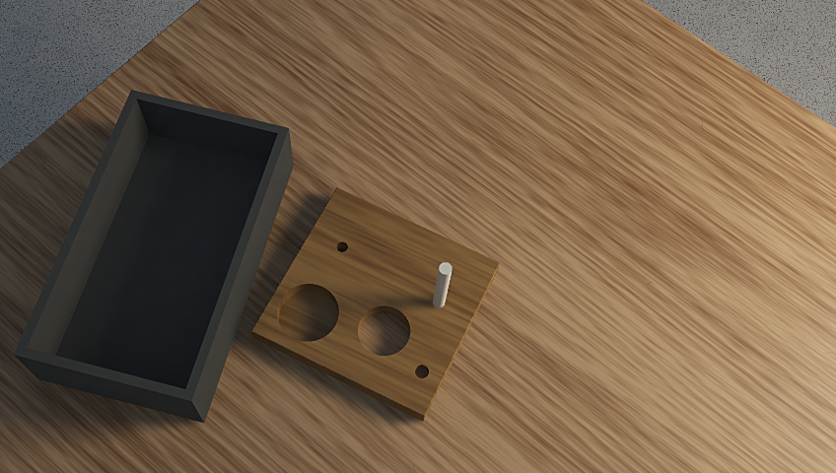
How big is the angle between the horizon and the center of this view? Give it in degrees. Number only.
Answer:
65
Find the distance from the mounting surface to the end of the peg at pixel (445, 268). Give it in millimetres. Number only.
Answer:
64
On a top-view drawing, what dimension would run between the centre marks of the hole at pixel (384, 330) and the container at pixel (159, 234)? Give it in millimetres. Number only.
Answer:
167
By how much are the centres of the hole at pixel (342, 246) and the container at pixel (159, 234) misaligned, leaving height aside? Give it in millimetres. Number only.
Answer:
127
